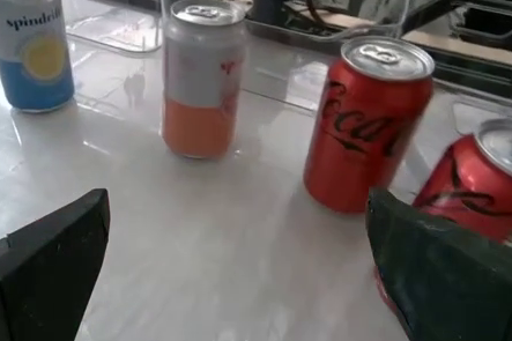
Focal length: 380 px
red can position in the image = [366, 123]
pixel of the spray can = Spray can not visible.
